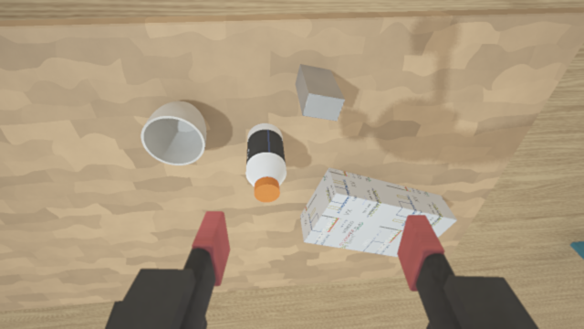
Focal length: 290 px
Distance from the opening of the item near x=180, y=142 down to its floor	0.06 metres
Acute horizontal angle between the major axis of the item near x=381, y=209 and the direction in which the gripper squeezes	22°
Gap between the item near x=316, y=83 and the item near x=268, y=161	0.07 metres
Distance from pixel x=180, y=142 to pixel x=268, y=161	0.13 metres
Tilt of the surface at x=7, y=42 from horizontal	0°
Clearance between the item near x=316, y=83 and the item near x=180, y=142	0.12 metres
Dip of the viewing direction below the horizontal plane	50°
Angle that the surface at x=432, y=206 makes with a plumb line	0°
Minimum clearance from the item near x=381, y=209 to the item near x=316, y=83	0.14 metres
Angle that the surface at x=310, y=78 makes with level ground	90°
